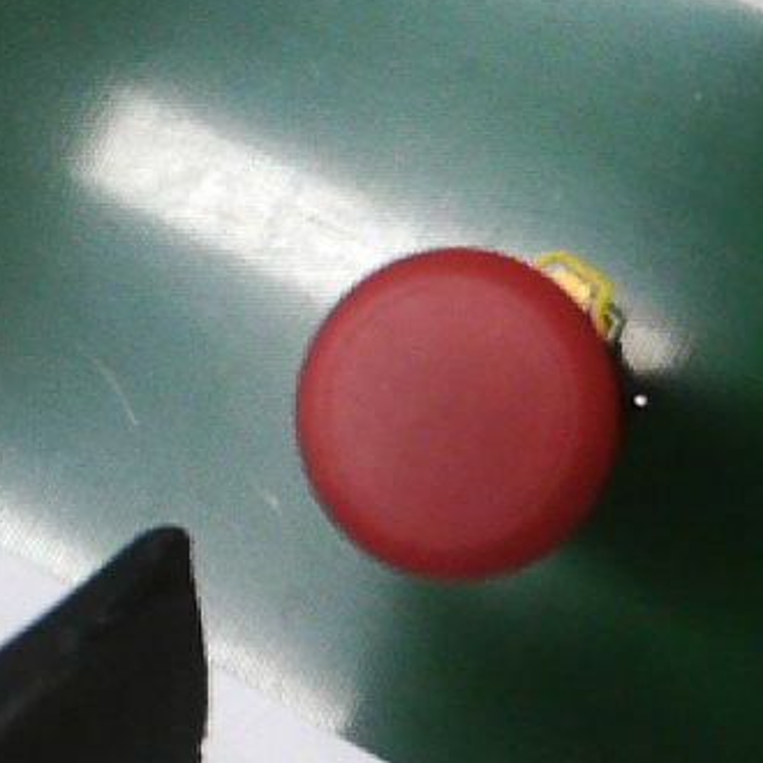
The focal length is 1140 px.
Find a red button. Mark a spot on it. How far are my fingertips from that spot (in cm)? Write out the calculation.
Where the fingertips would meet: at (562, 605), depth ≈ 11.7 cm
Red button: at (456, 401), depth ≈ 12.0 cm
Ahead = object depth − fingertip depth = 12.0 − 11.7 = 0.3 cm
Right of the fingertips ≈ -1.1 cm
Down from the fingertips ≈ -2.1 cm
Total distance = √(ahead² + right² + down²) = √(0.3² + (-1.1)² + (-2.1)²) = 2.4 cm
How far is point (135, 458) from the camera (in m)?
0.208
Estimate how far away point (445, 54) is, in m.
0.212
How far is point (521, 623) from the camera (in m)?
0.199
